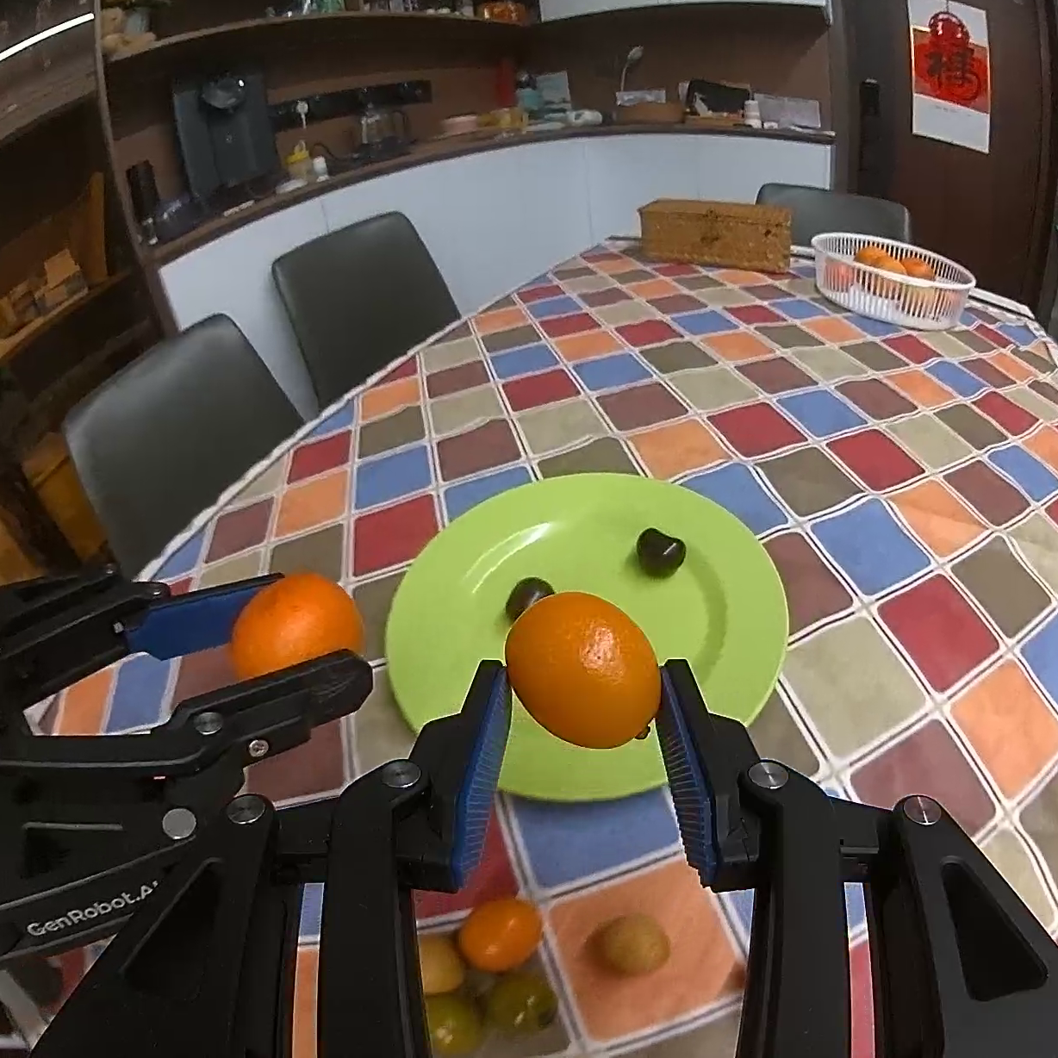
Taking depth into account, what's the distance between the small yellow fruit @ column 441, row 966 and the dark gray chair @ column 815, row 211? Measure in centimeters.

Straight line: 130.0 cm.

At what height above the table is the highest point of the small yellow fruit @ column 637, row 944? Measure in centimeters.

Its top is 2.2 cm up.

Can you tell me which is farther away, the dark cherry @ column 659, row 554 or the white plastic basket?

Probably the white plastic basket.

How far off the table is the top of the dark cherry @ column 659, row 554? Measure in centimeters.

Its top is 2.7 cm up.

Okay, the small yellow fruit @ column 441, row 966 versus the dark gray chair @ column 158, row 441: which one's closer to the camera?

The small yellow fruit, by the look of it.

